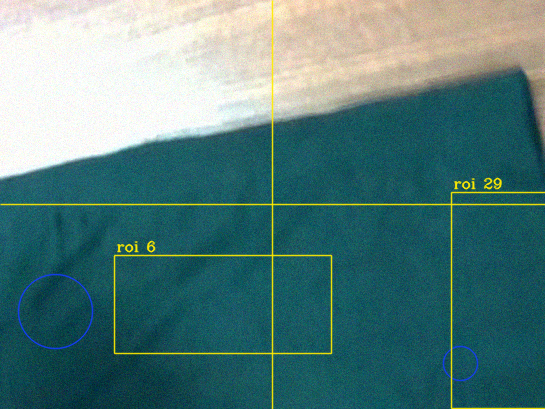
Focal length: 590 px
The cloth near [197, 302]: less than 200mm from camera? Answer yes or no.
No.
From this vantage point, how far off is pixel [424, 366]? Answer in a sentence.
Pixel [424, 366] lies at roughly 275mm from the camera.
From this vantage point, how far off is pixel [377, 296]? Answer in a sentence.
The distance from the camera to pixel [377, 296] is 289mm.
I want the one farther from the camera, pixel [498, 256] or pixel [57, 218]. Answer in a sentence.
Checking pixel [498, 256] against pixel [57, 218], the farther from the camera turns out to be pixel [57, 218].
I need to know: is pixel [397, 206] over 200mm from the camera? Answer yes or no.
Yes.
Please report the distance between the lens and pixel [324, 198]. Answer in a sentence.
From the viewpoint of this photo, pixel [324, 198] is 308mm away.
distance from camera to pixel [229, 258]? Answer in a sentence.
The depth of pixel [229, 258] is 325mm.
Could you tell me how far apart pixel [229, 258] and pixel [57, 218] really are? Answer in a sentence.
The direct distance between pixel [229, 258] and pixel [57, 218] works out to 118mm.
